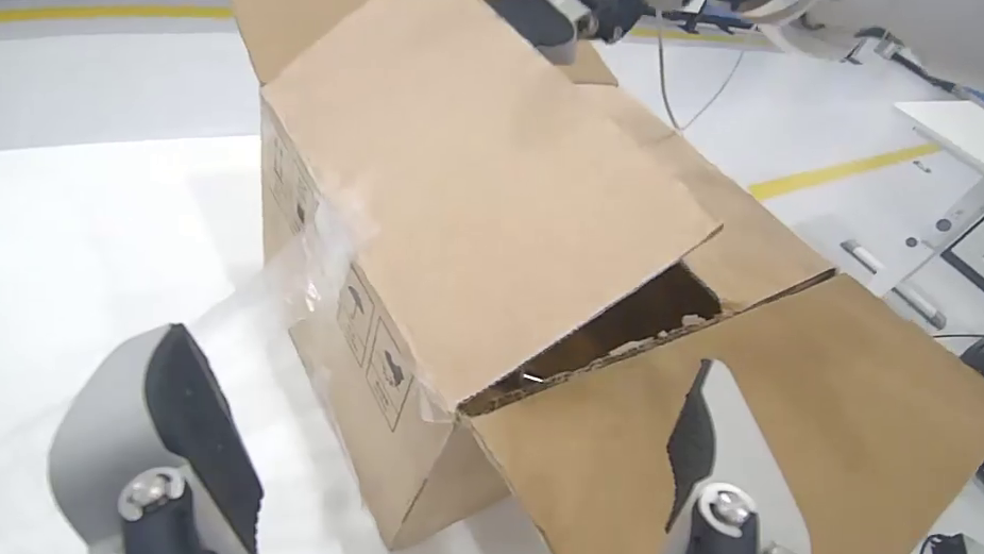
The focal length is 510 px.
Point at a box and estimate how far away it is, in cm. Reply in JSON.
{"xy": [549, 266], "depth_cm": 20.0}
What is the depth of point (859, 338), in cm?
26.9
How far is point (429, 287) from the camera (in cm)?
21.2
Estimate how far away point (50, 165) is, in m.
0.430
